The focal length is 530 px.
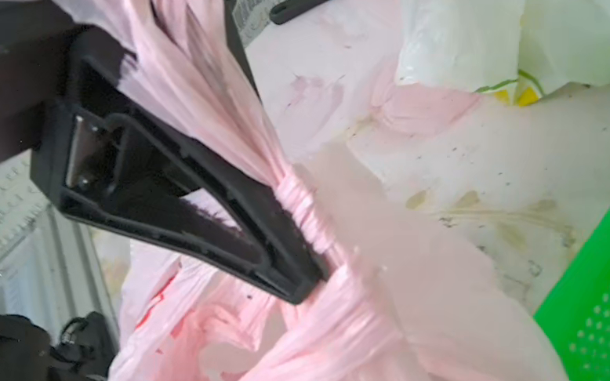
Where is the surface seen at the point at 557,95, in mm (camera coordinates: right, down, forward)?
(205, -73, 409)

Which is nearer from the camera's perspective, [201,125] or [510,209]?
[201,125]

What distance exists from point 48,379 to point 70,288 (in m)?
0.174

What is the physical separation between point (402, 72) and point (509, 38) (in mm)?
117

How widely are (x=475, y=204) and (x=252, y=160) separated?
313mm

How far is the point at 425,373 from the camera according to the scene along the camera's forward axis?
147mm

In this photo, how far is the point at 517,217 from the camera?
0.385 meters

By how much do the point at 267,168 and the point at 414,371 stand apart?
64 mm

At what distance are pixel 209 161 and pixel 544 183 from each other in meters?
0.327

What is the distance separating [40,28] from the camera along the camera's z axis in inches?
4.53

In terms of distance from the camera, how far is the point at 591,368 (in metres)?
0.280

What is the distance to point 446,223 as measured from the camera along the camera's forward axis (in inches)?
16.25

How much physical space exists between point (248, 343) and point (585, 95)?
0.345 meters

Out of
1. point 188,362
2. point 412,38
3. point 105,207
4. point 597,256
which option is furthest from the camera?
point 412,38

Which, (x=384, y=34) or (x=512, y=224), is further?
(x=384, y=34)

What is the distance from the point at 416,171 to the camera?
1.475 feet

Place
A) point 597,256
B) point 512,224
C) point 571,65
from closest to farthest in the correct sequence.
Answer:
point 597,256 → point 571,65 → point 512,224

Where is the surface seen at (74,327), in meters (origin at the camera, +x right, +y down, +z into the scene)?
(-0.233, 0.127, 0.570)

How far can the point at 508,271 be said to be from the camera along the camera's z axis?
374 mm

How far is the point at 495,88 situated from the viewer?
1.300ft

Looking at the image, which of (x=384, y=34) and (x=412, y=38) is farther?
(x=384, y=34)

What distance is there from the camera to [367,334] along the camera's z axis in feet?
0.456

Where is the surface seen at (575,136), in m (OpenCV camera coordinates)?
(0.207, -0.040, 0.388)
